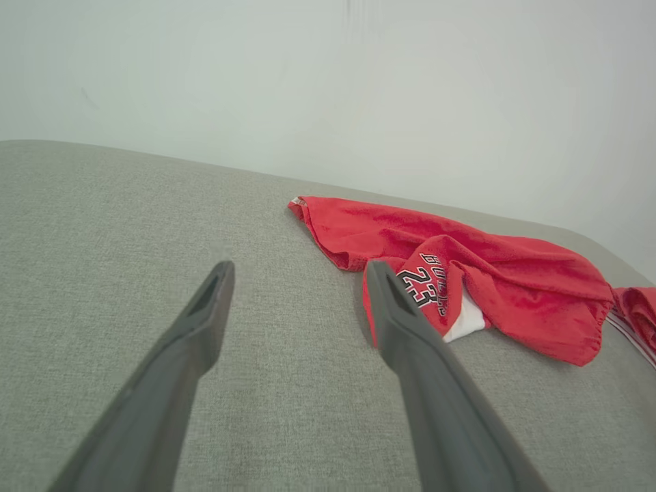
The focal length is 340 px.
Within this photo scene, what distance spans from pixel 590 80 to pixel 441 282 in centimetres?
66.3

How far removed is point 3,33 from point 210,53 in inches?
12.39

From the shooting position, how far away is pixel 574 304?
1.047 feet

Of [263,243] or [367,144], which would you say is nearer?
[263,243]

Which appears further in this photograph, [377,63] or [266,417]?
[377,63]

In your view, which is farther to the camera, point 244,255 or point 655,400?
point 655,400

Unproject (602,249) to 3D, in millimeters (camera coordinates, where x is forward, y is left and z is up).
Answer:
(646, -504, -6)

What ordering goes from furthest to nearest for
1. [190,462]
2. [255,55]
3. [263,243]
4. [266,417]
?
[255,55]
[263,243]
[266,417]
[190,462]

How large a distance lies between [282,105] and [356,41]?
0.160 metres

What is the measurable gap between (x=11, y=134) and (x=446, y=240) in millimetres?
714

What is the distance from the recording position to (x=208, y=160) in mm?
603

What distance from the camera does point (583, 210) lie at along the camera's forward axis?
2.841 ft

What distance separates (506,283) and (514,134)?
0.508 meters

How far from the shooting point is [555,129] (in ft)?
2.337

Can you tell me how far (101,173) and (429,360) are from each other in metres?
0.399

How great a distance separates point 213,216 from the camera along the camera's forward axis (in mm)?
323

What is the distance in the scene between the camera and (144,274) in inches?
9.46

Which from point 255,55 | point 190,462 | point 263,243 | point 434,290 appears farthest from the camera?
point 255,55

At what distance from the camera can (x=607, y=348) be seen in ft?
1.159

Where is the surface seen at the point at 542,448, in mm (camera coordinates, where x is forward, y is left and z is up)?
(246, -151, -144)

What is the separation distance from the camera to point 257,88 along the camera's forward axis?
0.550 metres

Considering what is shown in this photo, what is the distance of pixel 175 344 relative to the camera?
0.235 ft

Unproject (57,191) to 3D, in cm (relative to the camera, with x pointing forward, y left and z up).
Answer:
(29.4, 26.5, 5.3)
